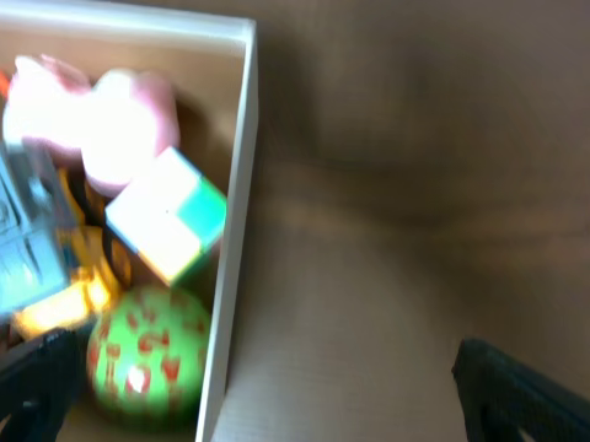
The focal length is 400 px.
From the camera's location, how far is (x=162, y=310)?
18.5cm

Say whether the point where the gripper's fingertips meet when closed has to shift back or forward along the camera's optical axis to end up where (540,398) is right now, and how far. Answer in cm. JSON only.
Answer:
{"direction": "back", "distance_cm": 2.4}

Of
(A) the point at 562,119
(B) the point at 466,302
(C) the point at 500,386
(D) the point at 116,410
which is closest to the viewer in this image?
(C) the point at 500,386

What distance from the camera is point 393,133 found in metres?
0.277

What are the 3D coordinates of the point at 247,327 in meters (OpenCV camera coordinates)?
(-0.030, 0.067, 0.250)

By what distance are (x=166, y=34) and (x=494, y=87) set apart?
227 mm

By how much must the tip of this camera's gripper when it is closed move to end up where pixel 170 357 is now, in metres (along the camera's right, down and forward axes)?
(-0.049, 0.027, 0.081)

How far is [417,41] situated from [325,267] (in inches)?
6.88

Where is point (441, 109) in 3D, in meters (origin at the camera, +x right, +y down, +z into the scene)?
(0.101, -0.077, 0.283)

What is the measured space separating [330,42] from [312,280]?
16.8cm

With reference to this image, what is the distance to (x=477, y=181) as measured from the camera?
27.6 centimetres

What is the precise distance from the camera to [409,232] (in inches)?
10.51

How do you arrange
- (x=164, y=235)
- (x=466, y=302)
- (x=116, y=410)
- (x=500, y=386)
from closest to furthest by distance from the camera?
(x=500, y=386), (x=116, y=410), (x=164, y=235), (x=466, y=302)

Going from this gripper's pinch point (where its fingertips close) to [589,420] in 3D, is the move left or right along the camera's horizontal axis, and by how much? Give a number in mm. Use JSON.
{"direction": "right", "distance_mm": 52}

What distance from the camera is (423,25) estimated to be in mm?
292

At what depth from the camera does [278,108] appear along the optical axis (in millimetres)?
274

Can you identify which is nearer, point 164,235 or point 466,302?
point 164,235

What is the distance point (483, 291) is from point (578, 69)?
0.174m

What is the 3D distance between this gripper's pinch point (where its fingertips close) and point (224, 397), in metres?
0.162

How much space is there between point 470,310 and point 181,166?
0.652 feet

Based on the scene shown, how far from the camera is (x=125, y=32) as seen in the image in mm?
175

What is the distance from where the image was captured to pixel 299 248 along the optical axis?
260mm

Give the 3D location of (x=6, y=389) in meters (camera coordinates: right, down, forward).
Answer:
(-0.052, 0.031, 0.068)

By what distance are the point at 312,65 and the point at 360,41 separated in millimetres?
39

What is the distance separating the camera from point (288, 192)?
0.872ft

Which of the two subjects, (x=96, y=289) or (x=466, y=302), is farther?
(x=466, y=302)

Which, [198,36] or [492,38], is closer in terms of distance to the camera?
[198,36]
